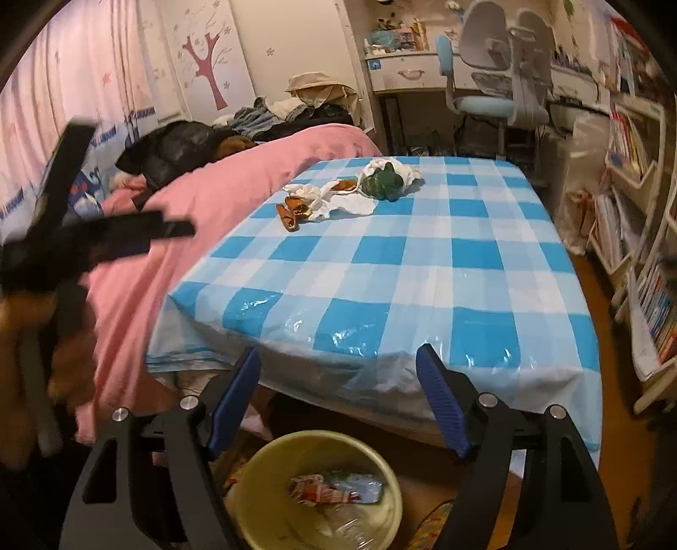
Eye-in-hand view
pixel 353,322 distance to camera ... 9in
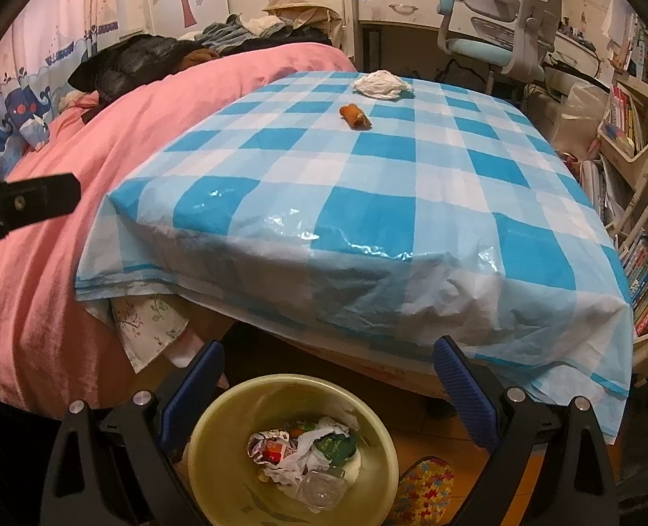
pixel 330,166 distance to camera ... 8in
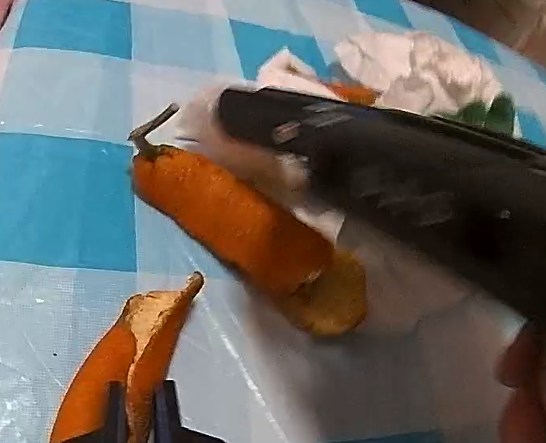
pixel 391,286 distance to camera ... 6in
